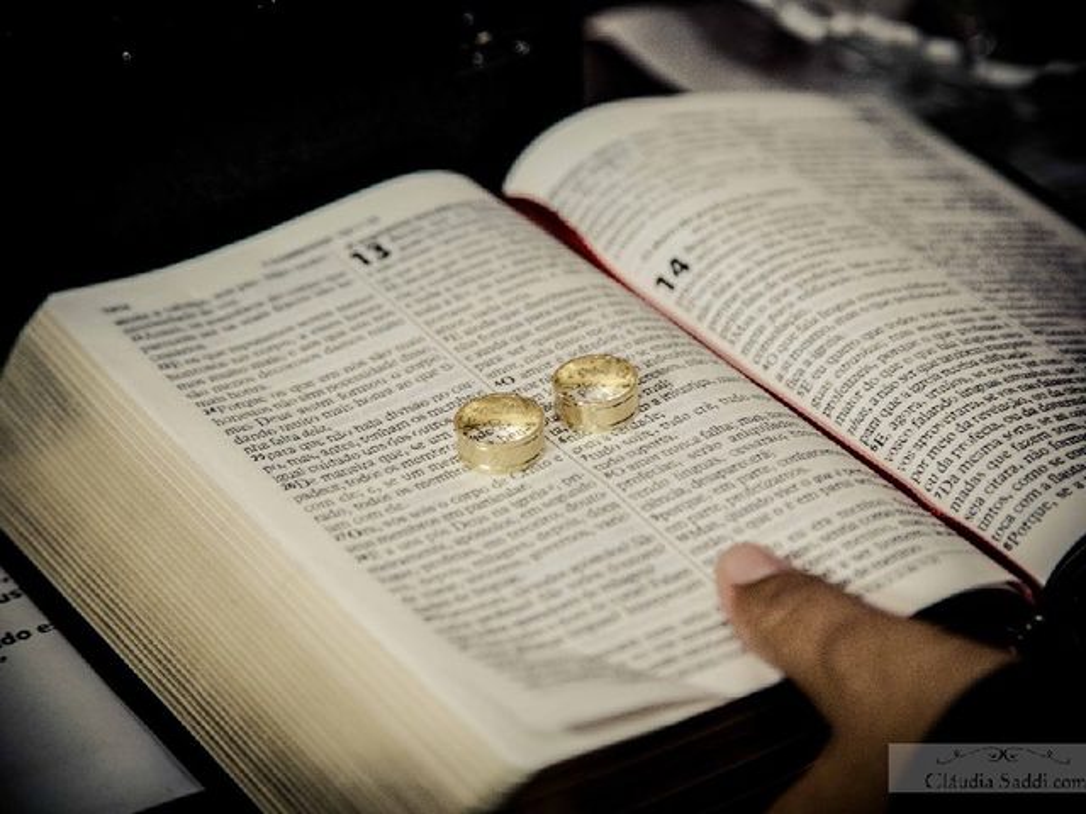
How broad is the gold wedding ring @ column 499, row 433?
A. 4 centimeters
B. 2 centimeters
B
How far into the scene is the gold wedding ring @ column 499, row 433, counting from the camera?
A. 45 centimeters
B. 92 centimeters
A
